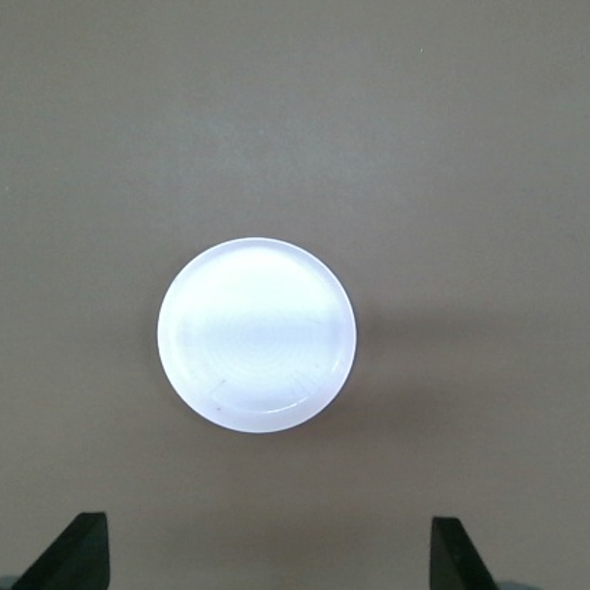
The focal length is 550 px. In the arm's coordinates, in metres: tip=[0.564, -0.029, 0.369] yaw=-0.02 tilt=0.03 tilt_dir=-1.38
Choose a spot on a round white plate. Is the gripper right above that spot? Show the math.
Round white plate: at (258, 334)
Spot straight below the gripper: (293, 338)
Error right in the picture ≈ -0.033 m
Error up in the picture ≈ 0.004 m
Picture right, in the arm's axes = (cos(yaw), sin(yaw)) = (cos(-0.02), sin(-0.02)) = (1.000, -0.020)
Picture up, in the arm's axes = (-sin(yaw), cos(yaw)) = (0.020, 1.000)
Move = error right × picture right + error up × picture up = -0.033 × (1.000, -0.020) + 0.004 × (0.020, 1.000) = (-0.033, 0.005) m
Target = tip + move = (0.564, -0.029) + (-0.033, 0.005) = (0.531, -0.024) m
Length of the move = √((-0.033)² + 0.005²) = 0.033 m
Lined up (within 0.02 m)? 0.033 ≥ 0.02, so no
